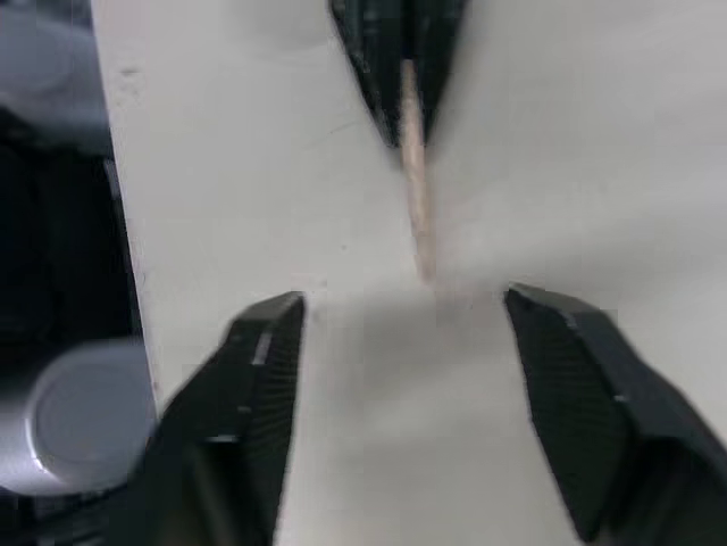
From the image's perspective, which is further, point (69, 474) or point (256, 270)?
point (69, 474)

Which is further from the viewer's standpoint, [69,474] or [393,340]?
[69,474]

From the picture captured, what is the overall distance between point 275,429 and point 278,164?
7.8cm

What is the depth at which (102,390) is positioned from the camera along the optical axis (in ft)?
0.911

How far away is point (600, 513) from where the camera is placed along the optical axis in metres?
0.066

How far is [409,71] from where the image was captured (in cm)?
10.5

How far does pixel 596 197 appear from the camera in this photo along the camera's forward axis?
0.112m

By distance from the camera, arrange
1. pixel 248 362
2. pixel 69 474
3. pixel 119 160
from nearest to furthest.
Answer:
pixel 248 362, pixel 119 160, pixel 69 474

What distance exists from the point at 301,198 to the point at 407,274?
36 millimetres

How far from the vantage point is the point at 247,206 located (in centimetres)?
12.5

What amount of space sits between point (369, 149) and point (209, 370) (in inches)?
2.97

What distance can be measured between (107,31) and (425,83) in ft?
0.346

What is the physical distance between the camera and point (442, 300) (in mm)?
111

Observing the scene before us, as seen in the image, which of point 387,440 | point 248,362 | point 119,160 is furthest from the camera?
point 119,160

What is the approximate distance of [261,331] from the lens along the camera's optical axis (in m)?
0.074

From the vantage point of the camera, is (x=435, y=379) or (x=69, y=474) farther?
(x=69, y=474)

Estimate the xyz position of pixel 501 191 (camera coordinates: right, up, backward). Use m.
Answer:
(0.035, 0.020, -0.114)

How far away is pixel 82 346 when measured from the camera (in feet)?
0.997

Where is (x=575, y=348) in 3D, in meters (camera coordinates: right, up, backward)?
(0.034, -0.013, -0.070)

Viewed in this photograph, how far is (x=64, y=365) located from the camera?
10.99 inches

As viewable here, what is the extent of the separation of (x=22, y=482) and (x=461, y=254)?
310mm

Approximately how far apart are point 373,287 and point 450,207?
2.9 centimetres

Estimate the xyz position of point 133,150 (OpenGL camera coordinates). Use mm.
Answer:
(-69, 36, -133)
